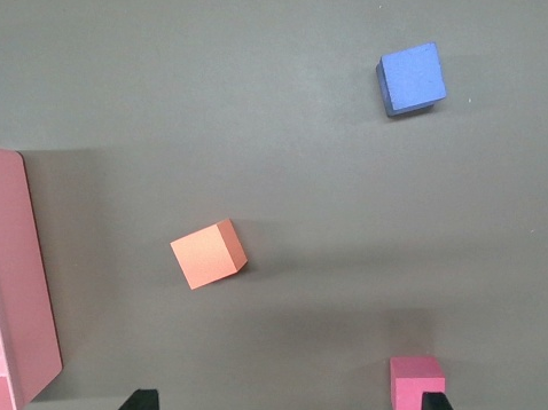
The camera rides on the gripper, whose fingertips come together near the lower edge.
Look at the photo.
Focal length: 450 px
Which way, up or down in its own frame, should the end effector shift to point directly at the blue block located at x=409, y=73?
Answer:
up
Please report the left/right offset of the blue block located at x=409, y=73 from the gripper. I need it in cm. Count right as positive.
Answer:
10.5
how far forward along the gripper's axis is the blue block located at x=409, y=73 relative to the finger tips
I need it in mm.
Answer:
324
